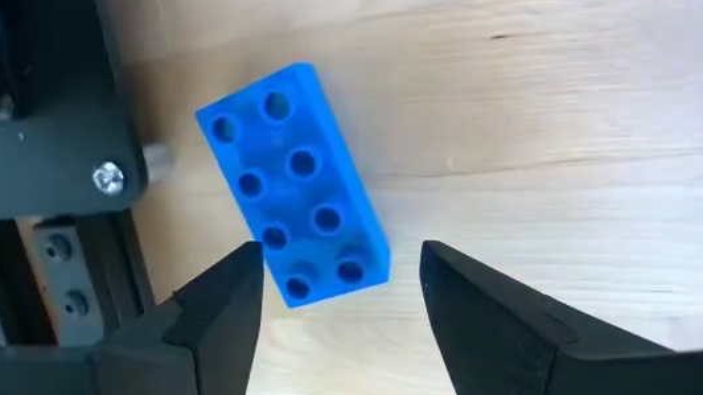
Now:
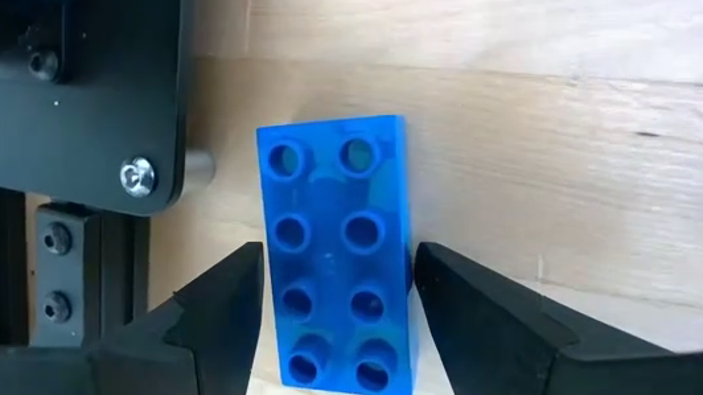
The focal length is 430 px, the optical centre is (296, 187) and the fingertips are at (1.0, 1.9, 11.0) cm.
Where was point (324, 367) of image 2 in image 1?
[314, 282]
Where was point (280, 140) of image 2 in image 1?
[216, 115]
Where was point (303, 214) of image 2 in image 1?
[254, 167]
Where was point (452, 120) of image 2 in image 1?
[352, 62]
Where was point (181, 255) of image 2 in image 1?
[166, 233]
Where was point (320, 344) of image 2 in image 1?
[305, 265]
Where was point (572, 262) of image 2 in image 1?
[472, 152]
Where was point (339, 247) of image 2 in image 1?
[289, 182]
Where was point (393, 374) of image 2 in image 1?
[366, 266]
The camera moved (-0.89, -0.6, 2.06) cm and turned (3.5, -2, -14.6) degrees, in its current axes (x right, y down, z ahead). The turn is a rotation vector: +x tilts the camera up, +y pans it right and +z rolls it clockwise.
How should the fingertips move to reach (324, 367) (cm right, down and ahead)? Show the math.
In image 1: (314, 282)
Lens distortion: small
Corrected for the turn = (314, 282) rotated by (-3.5, 2, 14.6) degrees = (301, 313)
Shift in y = 313 − 367 = -54 px
Pixels from centre = 313 − 187 = 126 px
Depth = (focal length × move down − pixels from centre × move ahead) / shift = (430 × (-0.6) − 126 × 2.06) / (-54) = (-258 − 259.56) / (-54) = -517.56 / (-54) = 9.6 cm
Right of the camera = (x − centre x) × depth / focal length = (324 − 296) × 9.6 / 430 = 0.6 cm
Down from the camera = (y − centre y) × depth / focal length = (367 − 187) × 9.6 / 430 = 4.0 cm
From the fingertips = (right, down, depth) − fingertips = (0.6, 4.0, 9.6) − (1.0, 1.9, 11.0) = (-0.4, 2.1, -1.4) cm
Would closing now pinch that exact spot? maybe
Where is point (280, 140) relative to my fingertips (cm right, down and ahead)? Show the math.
In image 1: (216, 115)
Lens distortion: small
Corrected for the turn = (216, 115) rotated by (-3.5, 2, 14.6) degrees = (249, 126)
Shift in x = 249 − 280 = -31 px
Pixels from centre = 249 − 296 = -47 px
Depth = (focal length × move right − pixels from centre × move ahead) / shift = (430 × (-0.89) − (-47) × 2.06) / (-31) = (-382.7 − (-96.82)) / (-31) = -285.88 / (-31) = 9.2 cm
Right of the camera = (x − centre x) × depth / focal length = (280 − 296) × 9.2 / 430 = -0.3 cm
Down from the camera = (y − centre y) × depth / focal length = (140 − 187) × 9.2 / 430 = -1.0 cm
From the fingertips = (right, down, depth) − fingertips = (-0.3, -1.0, 9.2) − (1.0, 1.9, 11.0) = (-1.3, -2.9, -1.8) cm
Would closing now pinch that exact spot? no
